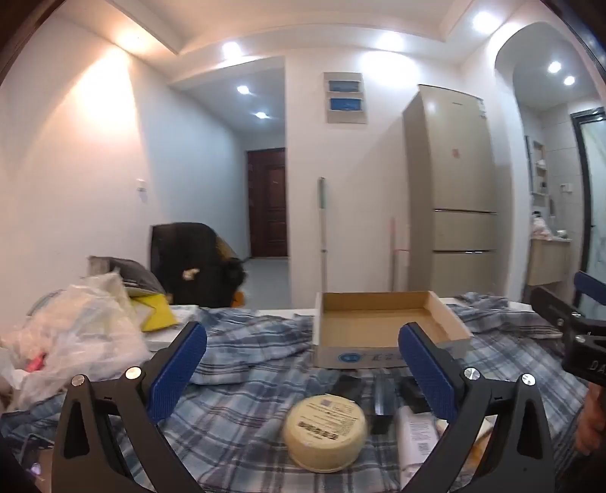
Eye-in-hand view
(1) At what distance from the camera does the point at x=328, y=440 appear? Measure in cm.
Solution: 13.7 cm.
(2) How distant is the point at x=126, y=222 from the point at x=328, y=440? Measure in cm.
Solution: 197.6 cm.
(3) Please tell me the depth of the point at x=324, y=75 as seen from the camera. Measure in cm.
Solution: 150.6 cm.
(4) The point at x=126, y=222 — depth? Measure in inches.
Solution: 57.0 in.
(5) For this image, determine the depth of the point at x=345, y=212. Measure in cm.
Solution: 171.1 cm.
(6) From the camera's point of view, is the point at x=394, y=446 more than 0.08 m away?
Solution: Yes.
